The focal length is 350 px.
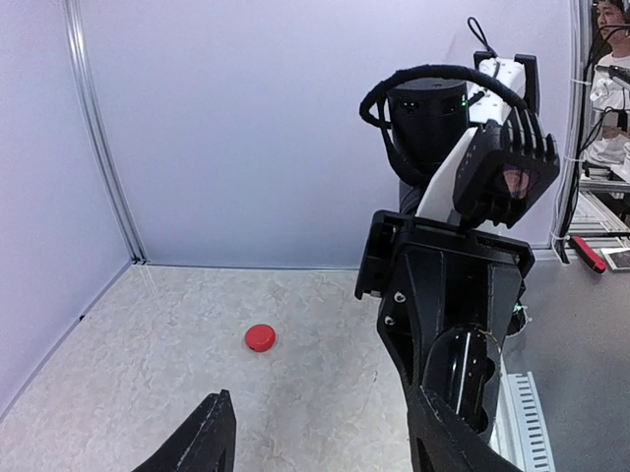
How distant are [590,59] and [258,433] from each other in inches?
31.44

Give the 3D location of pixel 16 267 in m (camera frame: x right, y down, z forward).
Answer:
(-0.571, 0.060, 0.488)

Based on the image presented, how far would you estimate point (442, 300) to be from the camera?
0.150 meters

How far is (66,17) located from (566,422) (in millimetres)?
1170

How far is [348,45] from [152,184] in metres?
0.531

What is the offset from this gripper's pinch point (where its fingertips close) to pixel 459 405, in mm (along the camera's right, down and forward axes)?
(49, 9, 12)

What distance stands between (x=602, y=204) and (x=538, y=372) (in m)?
0.714

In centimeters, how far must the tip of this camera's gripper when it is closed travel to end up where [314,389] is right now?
38.6

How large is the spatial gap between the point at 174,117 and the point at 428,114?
0.606 meters

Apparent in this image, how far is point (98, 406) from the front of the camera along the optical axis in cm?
42.6

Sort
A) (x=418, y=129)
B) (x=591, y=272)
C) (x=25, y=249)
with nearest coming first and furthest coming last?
(x=418, y=129), (x=25, y=249), (x=591, y=272)

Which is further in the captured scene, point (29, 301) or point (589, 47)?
point (29, 301)

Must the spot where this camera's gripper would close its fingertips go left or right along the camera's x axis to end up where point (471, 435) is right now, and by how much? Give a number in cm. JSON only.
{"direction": "right", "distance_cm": 3.4}

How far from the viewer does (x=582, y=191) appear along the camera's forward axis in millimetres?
858

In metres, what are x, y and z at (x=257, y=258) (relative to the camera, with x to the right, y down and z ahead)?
(-0.136, 0.050, 0.800)

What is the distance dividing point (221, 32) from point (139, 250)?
23.27 inches

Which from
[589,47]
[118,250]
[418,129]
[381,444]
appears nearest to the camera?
[418,129]

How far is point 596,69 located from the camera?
0.422m

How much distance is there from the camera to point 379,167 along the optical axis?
644 millimetres

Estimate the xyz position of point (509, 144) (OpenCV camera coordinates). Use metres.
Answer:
(0.071, -0.034, 0.111)

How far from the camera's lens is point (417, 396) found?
88 mm

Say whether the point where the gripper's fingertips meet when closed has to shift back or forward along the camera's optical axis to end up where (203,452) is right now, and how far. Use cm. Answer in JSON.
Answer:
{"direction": "back", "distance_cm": 2.6}

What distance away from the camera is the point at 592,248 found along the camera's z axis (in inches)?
24.10

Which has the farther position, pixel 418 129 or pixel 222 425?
pixel 418 129

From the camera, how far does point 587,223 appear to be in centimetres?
70.2

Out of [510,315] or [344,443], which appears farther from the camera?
[344,443]

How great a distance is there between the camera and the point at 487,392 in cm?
11.3
